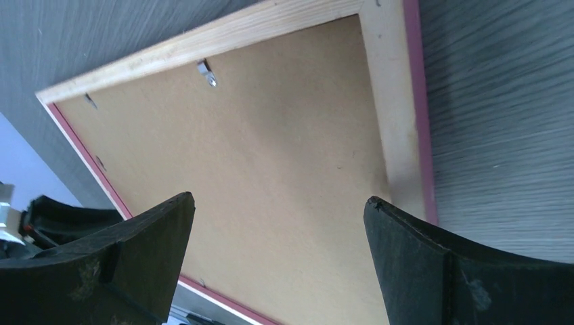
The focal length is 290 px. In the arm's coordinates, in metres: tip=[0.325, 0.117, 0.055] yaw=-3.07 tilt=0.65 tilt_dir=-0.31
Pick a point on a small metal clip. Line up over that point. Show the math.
Small metal clip: pixel (206, 72)
Going straight down, the gripper lands at: (316, 163)
Offset right in the image ≈ -0.079 m
Offset up in the image ≈ 0.041 m
Image right, in the arm's axes = (cos(yaw), sin(yaw)) = (cos(-3.07), sin(-3.07)) = (-0.997, -0.072)
Image up, in the arm's axes = (-sin(yaw), cos(yaw)) = (0.072, -0.997)
Move = offset right × image right + offset up × image up = -0.079 × (-0.997, -0.072) + 0.041 × (0.072, -0.997) = (0.082, -0.035) m
Goal = tip + move = (0.325, 0.117) + (0.082, -0.035) = (0.407, 0.082) m
Distance to move = √(0.082² + (-0.035)²) = 0.089 m
Lined up already (within 0.02 m)? 0.089 ≥ 0.02, so no
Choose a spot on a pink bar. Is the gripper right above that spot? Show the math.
Pink bar: pixel (419, 104)
Going straight down, the gripper lands at: (316, 163)
Offset right in the image ≈ 0.047 m
Offset up in the image ≈ 0.051 m
Image right, in the arm's axes = (cos(yaw), sin(yaw)) = (cos(-3.07), sin(-3.07)) = (-0.997, -0.072)
Image up, in the arm's axes = (-sin(yaw), cos(yaw)) = (0.072, -0.997)
Move = offset right × image right + offset up × image up = 0.047 × (-0.997, -0.072) + 0.051 × (0.072, -0.997) = (-0.043, -0.054) m
Goal = tip + move = (0.325, 0.117) + (-0.043, -0.054) = (0.282, 0.063) m
Distance to move = √((-0.043)² + (-0.054)²) = 0.069 m
Lined up (within 0.02 m)? 0.069 ≥ 0.02, so no
